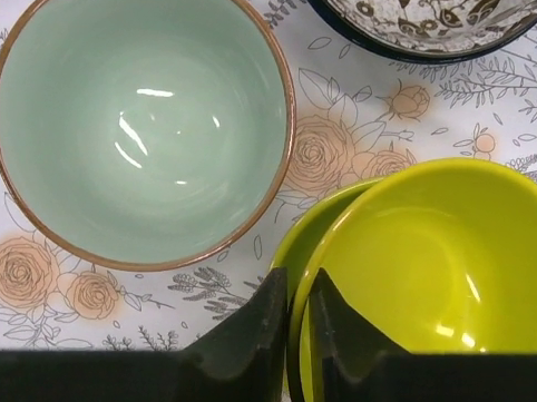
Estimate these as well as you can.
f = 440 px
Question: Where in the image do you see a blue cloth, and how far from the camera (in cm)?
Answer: There isn't a blue cloth in this view.

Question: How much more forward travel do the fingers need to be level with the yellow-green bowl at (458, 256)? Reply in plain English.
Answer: The forward offset of the yellow-green bowl at (458, 256) from the gripper's fingertips along the approach axis is 1.7 centimetres.

